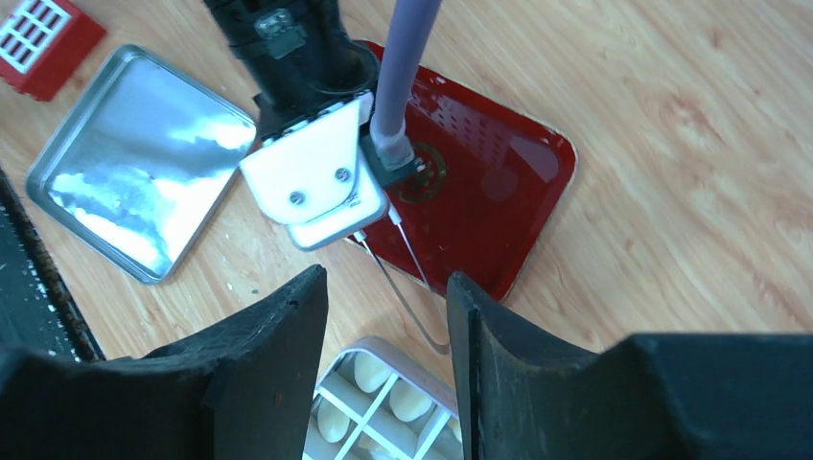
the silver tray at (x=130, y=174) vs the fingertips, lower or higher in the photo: Higher.
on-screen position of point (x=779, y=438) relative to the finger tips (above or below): Below.
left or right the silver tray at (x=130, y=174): Left.
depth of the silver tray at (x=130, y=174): 403 mm.
